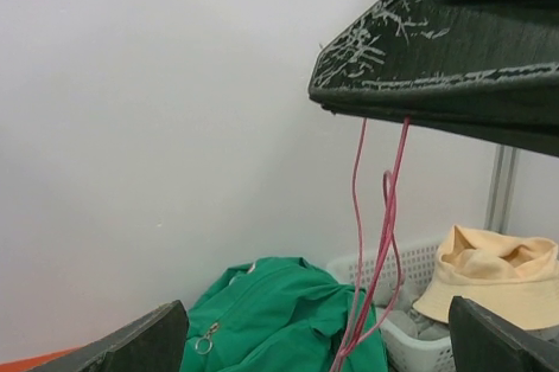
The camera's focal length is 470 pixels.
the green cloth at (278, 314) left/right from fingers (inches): left: 2.1
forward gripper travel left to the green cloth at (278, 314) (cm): 22.4
